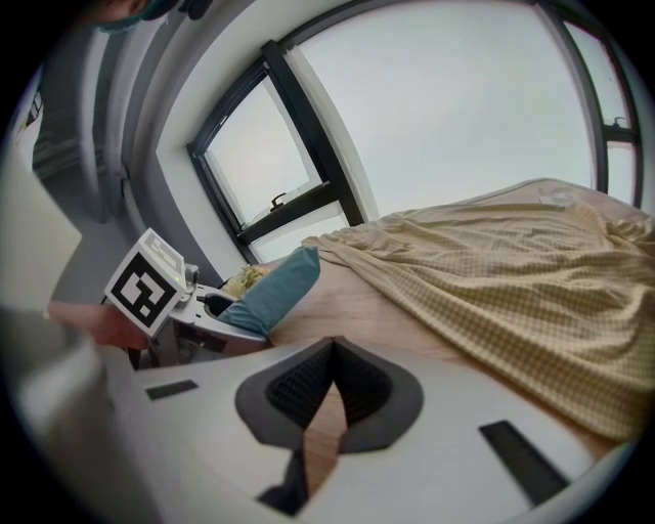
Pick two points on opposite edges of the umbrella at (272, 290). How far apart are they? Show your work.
Physical size ≈ 6.1 cm
Edge pixels: (261, 277), (290, 311)
Size in the image = √((290 - 261)² + (311 - 277)²) = 45 px
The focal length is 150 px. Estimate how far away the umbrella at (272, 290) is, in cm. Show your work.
Depth = focal length · physical size / size in the image = 150 · 6.1 / 45 = 20.3 cm
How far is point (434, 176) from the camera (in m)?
0.59
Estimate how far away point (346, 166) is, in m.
0.65
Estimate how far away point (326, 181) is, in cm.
69.5
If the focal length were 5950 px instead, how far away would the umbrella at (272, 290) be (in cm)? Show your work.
Depth = focal length · physical size / size in the image = 5950 · 6.1 / 45 = 806.6 cm
